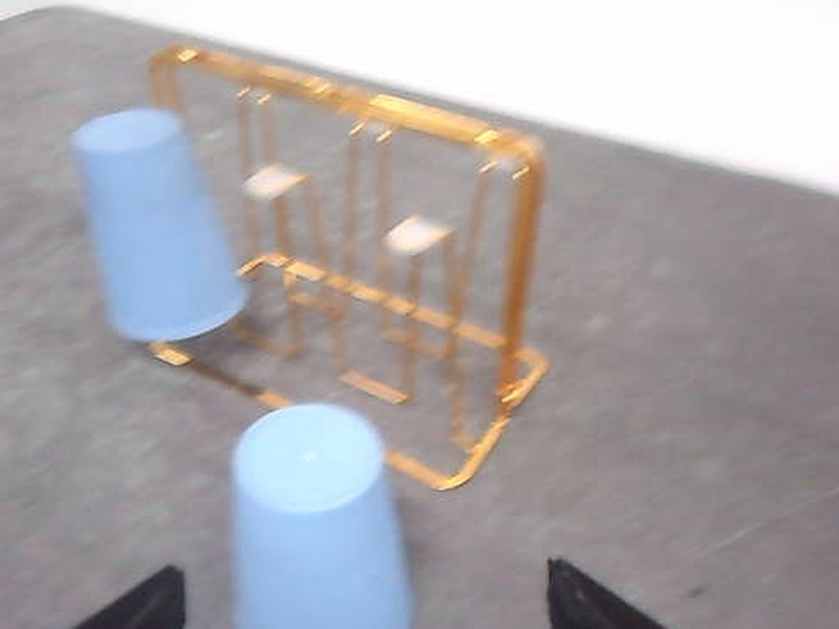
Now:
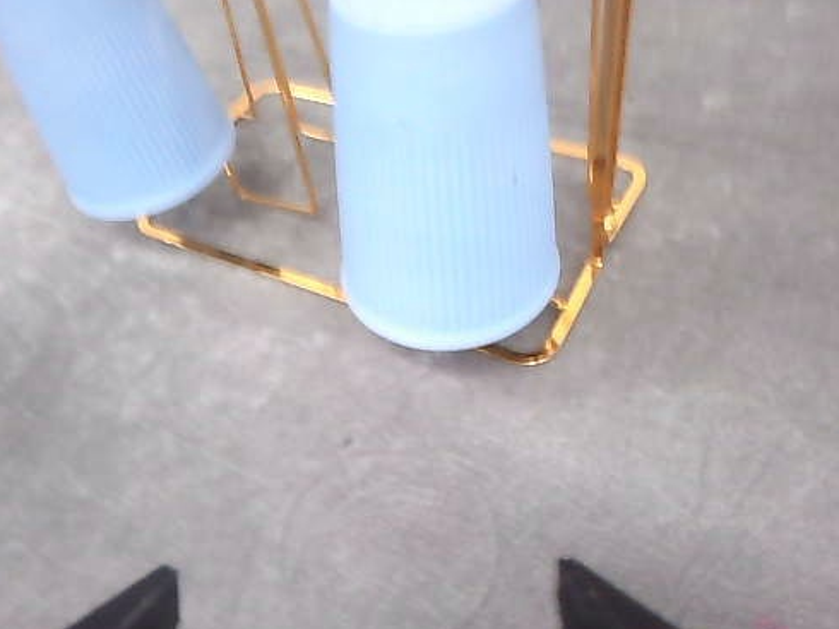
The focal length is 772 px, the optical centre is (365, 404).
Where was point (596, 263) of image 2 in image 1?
[501, 423]
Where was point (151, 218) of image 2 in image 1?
[168, 342]
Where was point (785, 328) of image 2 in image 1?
[627, 487]
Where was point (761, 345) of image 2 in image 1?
[610, 496]
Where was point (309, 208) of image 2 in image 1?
[289, 351]
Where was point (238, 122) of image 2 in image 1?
[244, 279]
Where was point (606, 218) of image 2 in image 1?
[509, 392]
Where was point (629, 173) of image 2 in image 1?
[531, 364]
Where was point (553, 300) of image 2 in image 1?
[467, 446]
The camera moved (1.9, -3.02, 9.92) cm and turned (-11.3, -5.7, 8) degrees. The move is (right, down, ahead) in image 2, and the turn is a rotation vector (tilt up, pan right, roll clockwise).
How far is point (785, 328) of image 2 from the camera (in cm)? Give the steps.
Match in image 1: (627, 487)
Lens distortion: small
Corrected for the turn = (627, 487) rotated by (11.3, 5.7, -8) degrees = (716, 290)
Shift in x = 716 - 785 = -69 px
Pixels from centre = 716 - 365 = 351 px
Depth = (focal length · move right - pixels from centre · move ahead) / shift = (772 · 1.9 - 351 · 9.92) / (-69) = (1466.8 - 3481.92) / (-69) = -2015.12 / (-69) = 29.2 cm
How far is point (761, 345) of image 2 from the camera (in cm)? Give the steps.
Match in image 1: (610, 496)
Lens distortion: small
Corrected for the turn = (610, 496) rotated by (11.3, 5.7, -8) degrees = (698, 302)
Shift in x = 698 - 761 = -63 px
Pixels from centre = 698 - 365 = 333 px
Depth = (focal length · move right - pixels from centre · move ahead) / shift = (772 · 1.9 - 333 · 9.92) / (-63) = (1466.8 - 3303.36) / (-63) = -1836.56 / (-63) = 29.2 cm
